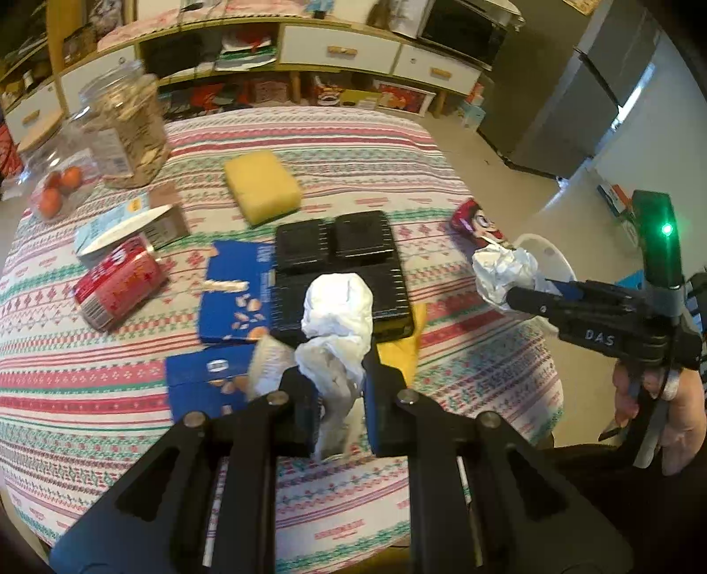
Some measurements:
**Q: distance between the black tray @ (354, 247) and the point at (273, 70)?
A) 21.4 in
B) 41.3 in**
B)

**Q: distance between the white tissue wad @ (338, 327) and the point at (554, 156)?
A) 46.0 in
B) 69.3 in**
B)

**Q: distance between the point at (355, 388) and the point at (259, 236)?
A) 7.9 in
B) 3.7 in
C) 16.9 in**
A)

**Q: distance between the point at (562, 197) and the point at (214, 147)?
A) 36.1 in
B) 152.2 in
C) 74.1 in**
C)

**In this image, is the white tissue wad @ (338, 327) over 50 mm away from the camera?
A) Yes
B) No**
A)

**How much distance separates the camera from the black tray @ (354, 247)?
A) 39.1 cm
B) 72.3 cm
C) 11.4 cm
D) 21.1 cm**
D)

